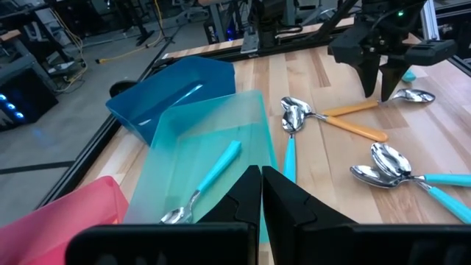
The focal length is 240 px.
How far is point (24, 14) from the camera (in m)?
3.130
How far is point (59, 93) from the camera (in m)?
3.251
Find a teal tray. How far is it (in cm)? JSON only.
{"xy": [200, 125], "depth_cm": 47.1}
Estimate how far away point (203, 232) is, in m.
0.035
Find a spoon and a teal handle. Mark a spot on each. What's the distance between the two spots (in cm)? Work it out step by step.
Spoon: pixel (369, 132), depth ≈ 37.1 cm
Teal handle: pixel (228, 157), depth ≈ 39.2 cm
Gap in the image plane ≈ 22.4 cm
Depth gap = 39.2 - 37.1 = 2.1 cm
Distance = √(gap in the image plane² + depth gap²) = √(22.4² + 2.1²) = 22.5 cm
